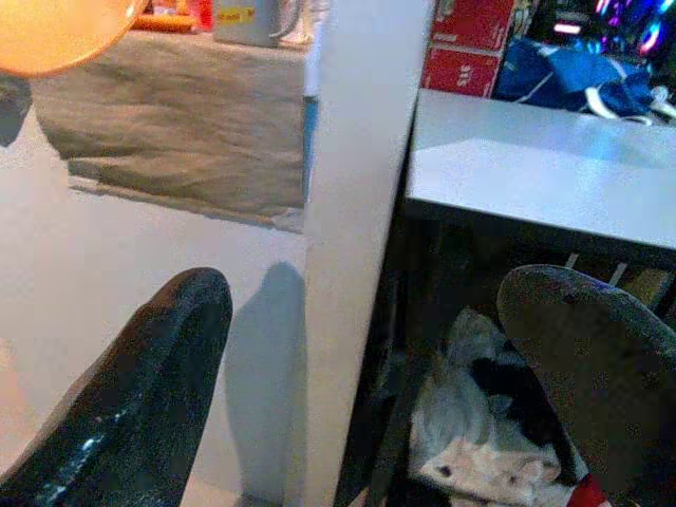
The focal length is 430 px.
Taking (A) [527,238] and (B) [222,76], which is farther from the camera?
(B) [222,76]

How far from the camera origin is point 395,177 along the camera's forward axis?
1.514 feet

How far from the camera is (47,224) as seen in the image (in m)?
0.615

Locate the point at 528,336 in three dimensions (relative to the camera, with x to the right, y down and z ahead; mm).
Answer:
(41, 19, 94)

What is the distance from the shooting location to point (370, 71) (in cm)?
41.2

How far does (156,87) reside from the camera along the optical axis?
459 millimetres

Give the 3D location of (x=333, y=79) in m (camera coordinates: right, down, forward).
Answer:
(-0.005, -0.166, 0.421)

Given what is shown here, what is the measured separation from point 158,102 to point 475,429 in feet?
2.231

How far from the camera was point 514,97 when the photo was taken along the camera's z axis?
1.031 m

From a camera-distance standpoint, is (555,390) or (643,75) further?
(643,75)

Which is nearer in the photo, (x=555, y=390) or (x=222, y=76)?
(x=555, y=390)

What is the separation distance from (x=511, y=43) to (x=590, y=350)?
44.09 inches

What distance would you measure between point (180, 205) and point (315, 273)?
0.190 m

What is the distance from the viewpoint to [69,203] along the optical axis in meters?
0.585

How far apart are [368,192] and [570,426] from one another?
1.319 feet

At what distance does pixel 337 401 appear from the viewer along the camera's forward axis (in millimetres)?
658

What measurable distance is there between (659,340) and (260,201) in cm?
47.1

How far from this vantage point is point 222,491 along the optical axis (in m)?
0.854

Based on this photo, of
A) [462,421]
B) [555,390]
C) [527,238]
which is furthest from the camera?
[462,421]

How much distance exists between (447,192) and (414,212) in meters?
0.038

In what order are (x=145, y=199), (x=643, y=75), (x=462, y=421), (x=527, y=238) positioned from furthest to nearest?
1. (x=643, y=75)
2. (x=462, y=421)
3. (x=145, y=199)
4. (x=527, y=238)

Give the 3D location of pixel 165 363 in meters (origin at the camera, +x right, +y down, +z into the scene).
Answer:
(-0.027, 0.017, 0.066)

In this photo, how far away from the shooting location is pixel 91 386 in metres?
0.061
